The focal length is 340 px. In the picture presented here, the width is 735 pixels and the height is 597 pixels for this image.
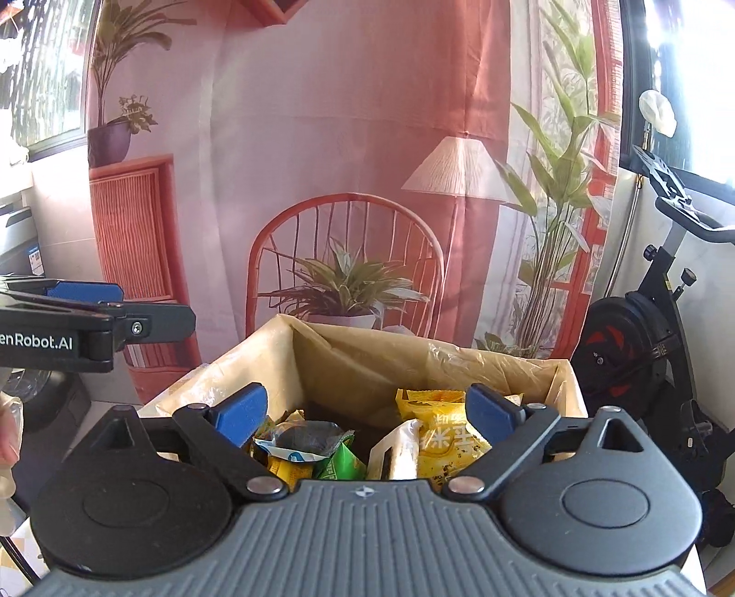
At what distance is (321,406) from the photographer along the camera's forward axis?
373 mm

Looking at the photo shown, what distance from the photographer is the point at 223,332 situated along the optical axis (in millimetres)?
669

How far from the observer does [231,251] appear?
0.604m

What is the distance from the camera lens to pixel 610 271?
3.808ft

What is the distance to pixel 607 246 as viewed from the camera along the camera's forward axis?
44.01 inches

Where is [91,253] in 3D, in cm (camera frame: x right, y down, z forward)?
(-88.2, -15.8, 84.0)

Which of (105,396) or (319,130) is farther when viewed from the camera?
(105,396)

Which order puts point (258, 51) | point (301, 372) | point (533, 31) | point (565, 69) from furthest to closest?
point (565, 69)
point (533, 31)
point (258, 51)
point (301, 372)

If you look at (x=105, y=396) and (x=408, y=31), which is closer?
(x=408, y=31)

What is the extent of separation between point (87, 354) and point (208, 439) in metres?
0.067

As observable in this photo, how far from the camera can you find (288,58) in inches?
18.52

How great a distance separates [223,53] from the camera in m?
0.441

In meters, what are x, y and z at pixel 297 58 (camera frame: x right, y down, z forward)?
(-0.115, -0.421, 0.473)

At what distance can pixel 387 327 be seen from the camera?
0.735m

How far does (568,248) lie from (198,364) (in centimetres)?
91.9

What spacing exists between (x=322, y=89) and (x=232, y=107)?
0.159 meters

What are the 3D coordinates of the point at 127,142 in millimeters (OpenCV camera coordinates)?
(-430, -291, 461)

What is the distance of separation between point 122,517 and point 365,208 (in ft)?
2.027

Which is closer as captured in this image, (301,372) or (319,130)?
(301,372)

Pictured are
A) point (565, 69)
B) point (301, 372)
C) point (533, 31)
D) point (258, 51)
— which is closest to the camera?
point (301, 372)

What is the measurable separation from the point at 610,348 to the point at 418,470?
1.095 m

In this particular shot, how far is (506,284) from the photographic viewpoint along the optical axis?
0.757m

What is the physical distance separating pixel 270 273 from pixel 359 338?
1.169ft
